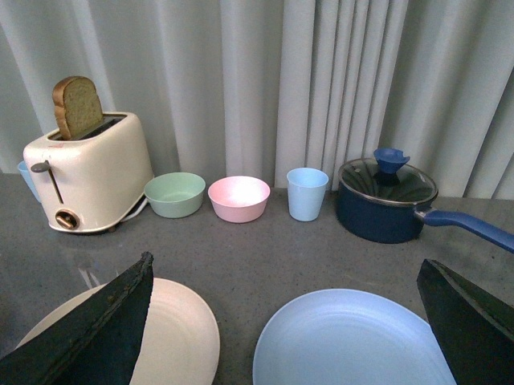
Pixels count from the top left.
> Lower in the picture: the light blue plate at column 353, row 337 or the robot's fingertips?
The light blue plate at column 353, row 337
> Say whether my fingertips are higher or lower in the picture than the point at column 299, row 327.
Higher
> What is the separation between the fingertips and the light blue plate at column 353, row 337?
Approx. 33.9 centimetres
